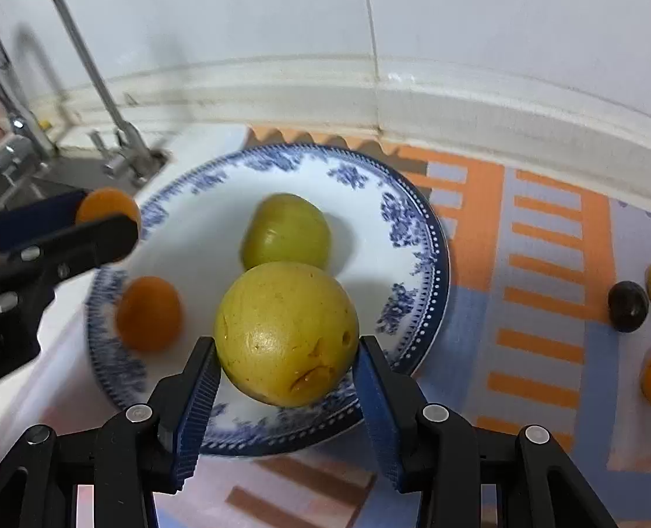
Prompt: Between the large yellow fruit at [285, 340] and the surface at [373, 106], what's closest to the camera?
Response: the large yellow fruit at [285, 340]

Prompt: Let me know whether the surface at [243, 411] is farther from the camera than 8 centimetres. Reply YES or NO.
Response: YES

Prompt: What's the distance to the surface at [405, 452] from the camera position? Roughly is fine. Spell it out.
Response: seven centimetres

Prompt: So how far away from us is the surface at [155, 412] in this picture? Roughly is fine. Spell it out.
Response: eight centimetres

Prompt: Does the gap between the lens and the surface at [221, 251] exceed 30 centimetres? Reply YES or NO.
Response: NO

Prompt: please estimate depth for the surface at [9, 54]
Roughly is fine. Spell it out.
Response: thirty-eight centimetres

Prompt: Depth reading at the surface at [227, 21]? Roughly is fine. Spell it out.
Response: twenty-six centimetres

